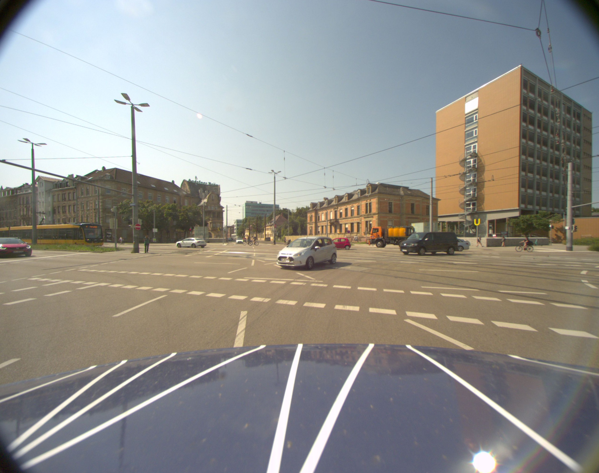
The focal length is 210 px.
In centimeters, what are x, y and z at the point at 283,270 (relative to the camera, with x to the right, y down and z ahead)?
(-83, 156, 1026)

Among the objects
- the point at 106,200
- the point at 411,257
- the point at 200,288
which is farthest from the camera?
the point at 106,200

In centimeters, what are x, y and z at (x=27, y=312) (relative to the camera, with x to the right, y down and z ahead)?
(-636, 171, 490)

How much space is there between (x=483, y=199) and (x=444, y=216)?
10.1 m

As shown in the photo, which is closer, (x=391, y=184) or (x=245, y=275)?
(x=245, y=275)

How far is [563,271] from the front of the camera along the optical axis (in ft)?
32.2

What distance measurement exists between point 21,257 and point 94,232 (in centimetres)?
1470

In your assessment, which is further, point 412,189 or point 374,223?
point 412,189

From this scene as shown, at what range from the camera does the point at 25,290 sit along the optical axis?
7070 millimetres

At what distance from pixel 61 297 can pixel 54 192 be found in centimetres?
8289

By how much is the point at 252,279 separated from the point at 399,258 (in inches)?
468

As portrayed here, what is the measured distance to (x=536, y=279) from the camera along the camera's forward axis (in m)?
8.12

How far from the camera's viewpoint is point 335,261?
12.0m

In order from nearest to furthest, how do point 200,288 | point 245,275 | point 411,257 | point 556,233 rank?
1. point 200,288
2. point 245,275
3. point 411,257
4. point 556,233

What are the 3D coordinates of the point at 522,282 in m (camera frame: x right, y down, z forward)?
(8.09, 1.58, 7.68)

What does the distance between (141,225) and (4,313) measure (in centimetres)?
1725

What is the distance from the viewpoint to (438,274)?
909cm

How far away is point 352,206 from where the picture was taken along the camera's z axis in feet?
181

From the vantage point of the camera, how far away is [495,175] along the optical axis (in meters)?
49.1

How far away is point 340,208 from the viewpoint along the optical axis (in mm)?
60077

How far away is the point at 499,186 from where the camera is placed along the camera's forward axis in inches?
1903

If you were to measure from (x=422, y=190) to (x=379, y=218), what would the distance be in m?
18.8

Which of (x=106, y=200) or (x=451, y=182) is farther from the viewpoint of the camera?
(x=451, y=182)
